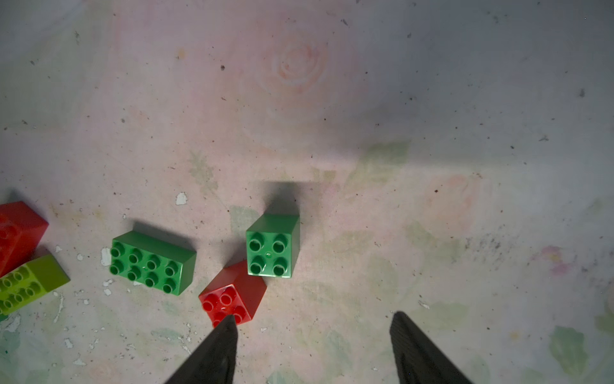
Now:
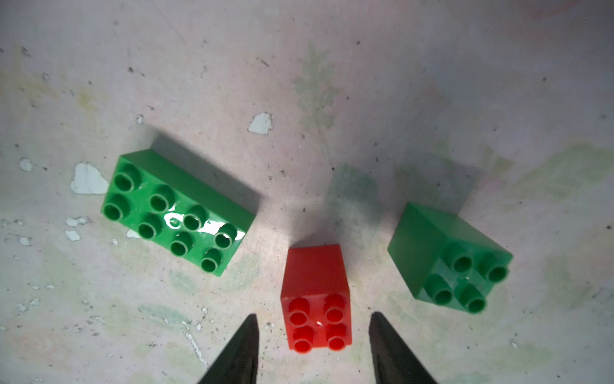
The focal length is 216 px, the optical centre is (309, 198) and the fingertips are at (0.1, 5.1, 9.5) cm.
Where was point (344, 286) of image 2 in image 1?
[240, 282]
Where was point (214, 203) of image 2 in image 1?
[164, 250]
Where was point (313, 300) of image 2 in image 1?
[217, 293]
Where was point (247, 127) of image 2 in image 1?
[175, 203]
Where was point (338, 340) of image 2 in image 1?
[236, 317]
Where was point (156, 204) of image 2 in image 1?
[132, 259]
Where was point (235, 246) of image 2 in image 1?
[180, 273]
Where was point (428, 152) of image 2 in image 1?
[278, 183]
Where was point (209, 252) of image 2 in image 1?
[167, 281]
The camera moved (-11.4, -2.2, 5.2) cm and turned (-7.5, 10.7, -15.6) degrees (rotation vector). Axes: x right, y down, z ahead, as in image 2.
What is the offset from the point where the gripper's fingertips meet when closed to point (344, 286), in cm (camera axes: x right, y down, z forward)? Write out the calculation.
Same point in image 1: (240, 282)
Lens distortion: small
Without the rotation = (240, 282) rotated by (7.5, -10.7, 15.6) degrees = (178, 229)
Shift in x = 178 - 344 = -166 px
Pixels from centre = 178 - 309 = -131 px
Depth = (focal length * move right - pixels from centre * move ahead) / shift = (216 * (-11.4) - (-131) * 5.2) / (-166) = (-2462.4 - (-681.2)) / (-166) = -1781.2 / (-166) = 10.7 cm
Right of the camera: about 1.7 cm
Down from the camera: about 4.1 cm
From the fingertips = (right, down, depth) - fingertips = (1.7, 4.1, 10.7) - (0.1, 5.1, 9.5) = (1.6, -1.0, 1.2) cm
Would closing now pinch that exact spot? no
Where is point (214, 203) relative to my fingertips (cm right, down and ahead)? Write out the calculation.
Same point in image 1: (164, 250)
Lens distortion: small
Without the rotation = (164, 250) rotated by (7.5, -10.7, 15.6) degrees = (92, 174)
Shift in x = 92 - 214 = -122 px
Pixels from centre = 92 - 309 = -217 px
Depth = (focal length * move right - pixels from centre * move ahead) / shift = (216 * (-11.4) - (-217) * 5.2) / (-122) = (-2462.4 - (-1128.4)) / (-122) = -1334 / (-122) = 10.9 cm
Right of the camera = (x - centre x) * depth / focal length = (214 - 309) * 10.9 / 216 = -4.8 cm
Down from the camera = (y - centre y) * depth / focal length = (203 - 198) * 10.9 / 216 = 0.3 cm
From the fingertips = (right, down, depth) - fingertips = (-4.8, 0.3, 10.9) - (0.1, 5.1, 9.5) = (-4.9, -4.8, 1.4) cm
Would closing now pinch that exact spot? no
